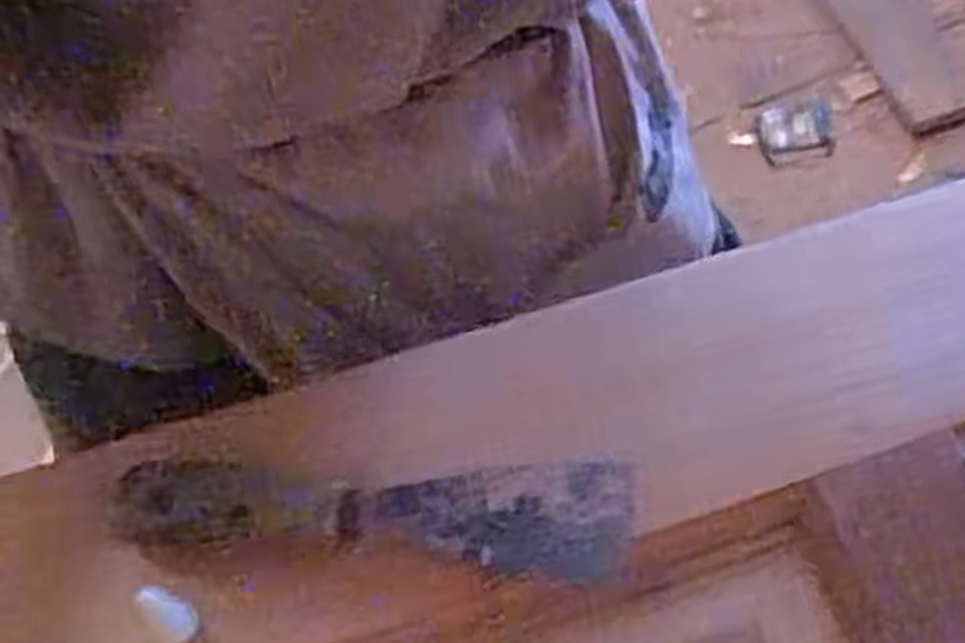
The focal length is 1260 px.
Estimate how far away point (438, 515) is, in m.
0.432
